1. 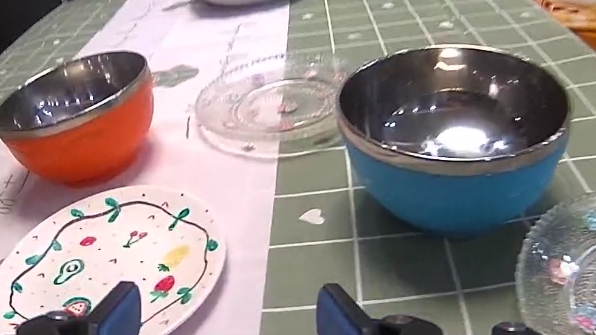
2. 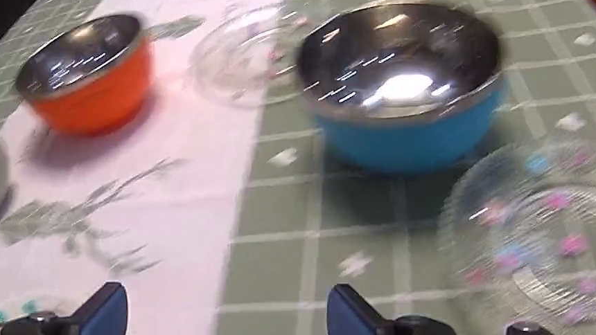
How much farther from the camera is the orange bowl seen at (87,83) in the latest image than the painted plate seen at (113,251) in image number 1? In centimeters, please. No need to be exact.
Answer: 7 centimetres
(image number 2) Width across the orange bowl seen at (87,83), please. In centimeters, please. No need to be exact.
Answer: 11 centimetres
